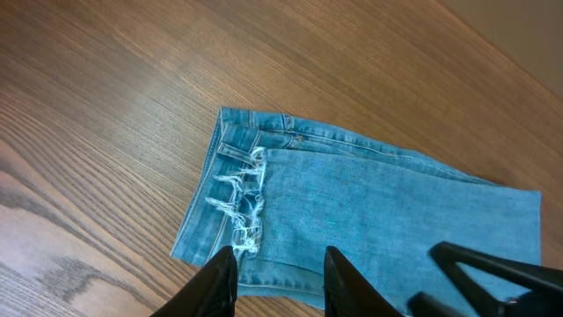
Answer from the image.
Estimate the distance between the camera and the jeans at 386,211. Give it in inches. Digits only.
Answer:
14.6
Does point 218,38 appear deeper in the image than point 264,134? Yes or no?
Answer:
Yes.
whats closer to the camera point 439,260 or point 176,116
Answer:
point 439,260
Depth of point 281,66 from the viewer? Give it in inches. Digits only.
Answer:
15.6
How far does point 323,108 lie from the point of view of this shot? Give it in inches. Digits only.
Answer:
15.7
What's the camera's distance to point 91,259? Give it in inches. Digits only.
Answer:
12.4
